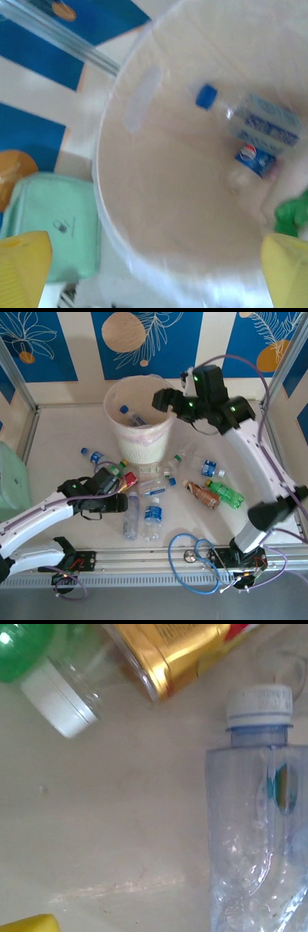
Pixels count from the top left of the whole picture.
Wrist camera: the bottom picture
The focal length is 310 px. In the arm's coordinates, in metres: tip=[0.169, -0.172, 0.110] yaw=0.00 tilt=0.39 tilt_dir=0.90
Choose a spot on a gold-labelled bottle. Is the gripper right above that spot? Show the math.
Gold-labelled bottle: at (179, 650)
Where the gripper would land: (143, 850)
Gap right in the image ~ 0.009 m
Gap up in the image ~ 0.093 m
Image right, in the arm's axes = (cos(yaw), sin(yaw)) = (cos(0.00), sin(0.00)) = (1.000, 0.000)
Image up, in the arm's axes = (-sin(yaw), cos(yaw)) = (0.000, 1.000)
Move = gap right * image right + gap up * image up = 0.009 * (1.000, 0.000) + 0.093 * (0.000, 1.000) = (0.009, 0.093) m
Target = tip + move = (0.169, -0.172) + (0.009, 0.093) = (0.178, -0.079) m
Length of the move = sqrt(0.009**2 + 0.093**2) = 0.093 m
Lined up (within 0.02 m)? 0.093 >= 0.02, so no
